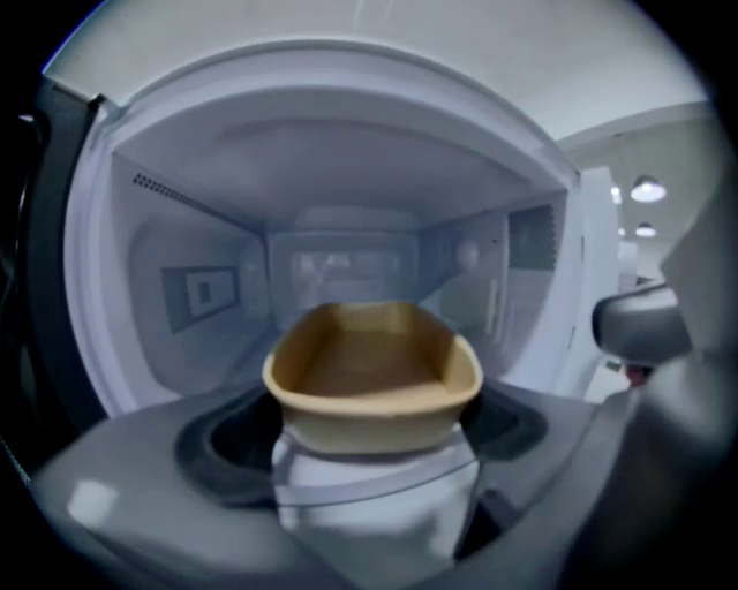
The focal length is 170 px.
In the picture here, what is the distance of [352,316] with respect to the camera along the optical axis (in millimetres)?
210

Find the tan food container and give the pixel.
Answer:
(371, 379)
